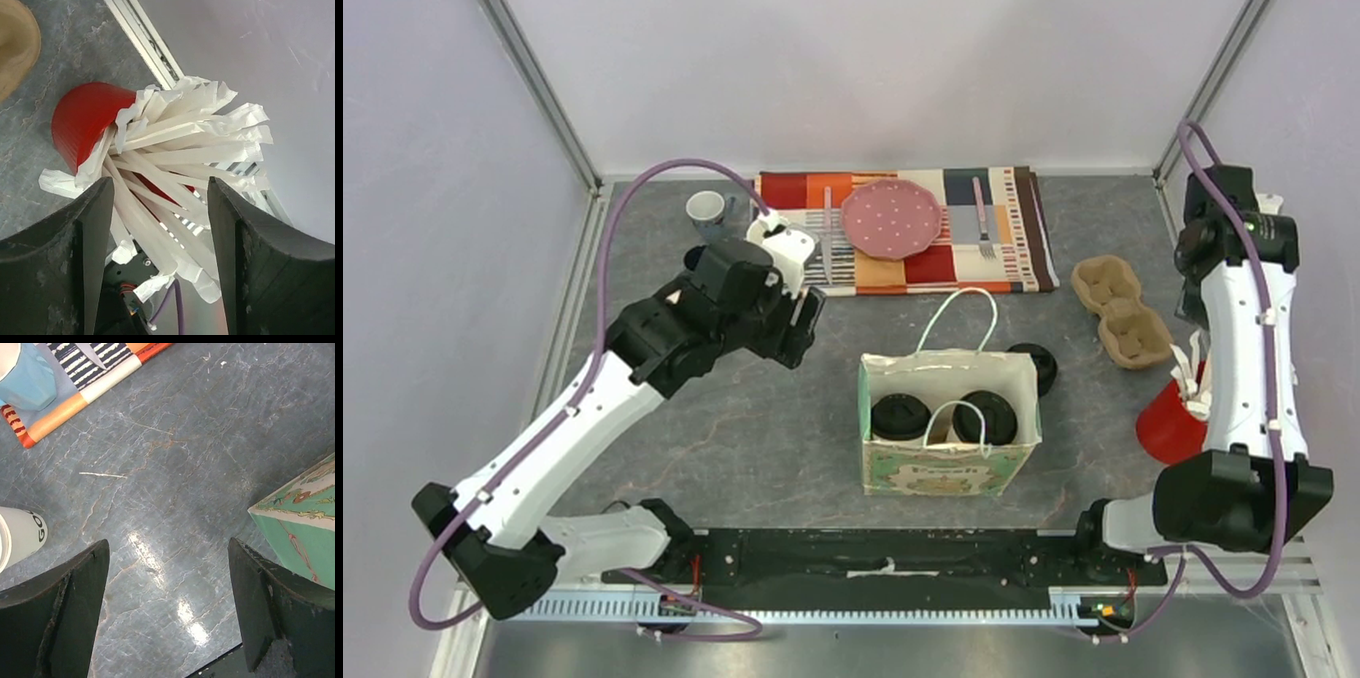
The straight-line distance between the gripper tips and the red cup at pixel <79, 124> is 13.8 centimetres.
